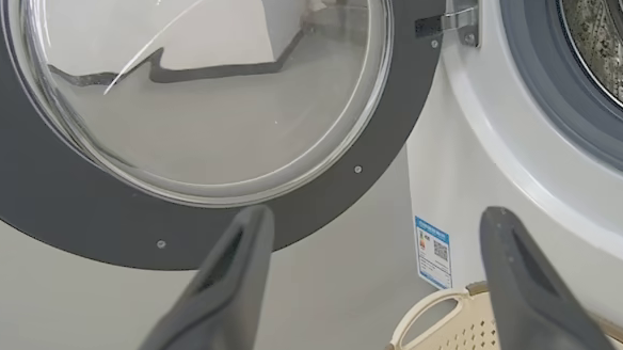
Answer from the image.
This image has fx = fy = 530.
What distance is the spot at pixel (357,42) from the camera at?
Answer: 0.412 meters or so.
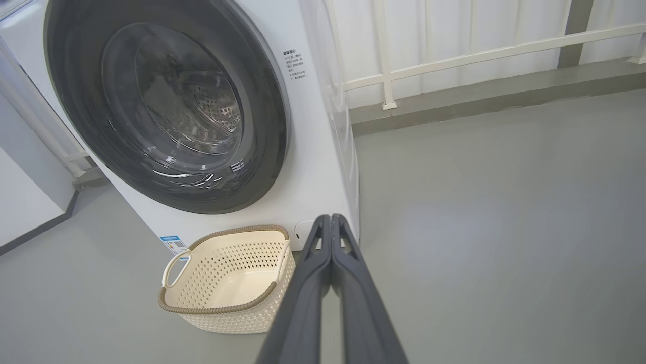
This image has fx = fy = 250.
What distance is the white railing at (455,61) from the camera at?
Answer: 1.057 meters or so.
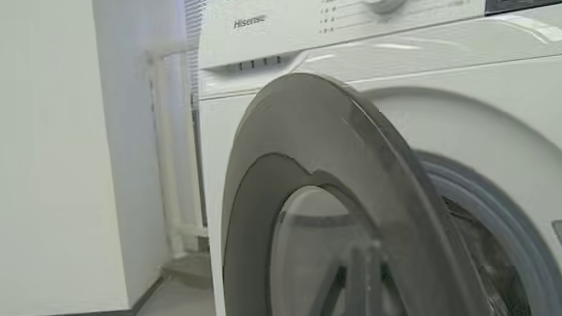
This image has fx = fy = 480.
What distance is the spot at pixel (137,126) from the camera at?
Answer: 1.845 meters or so.
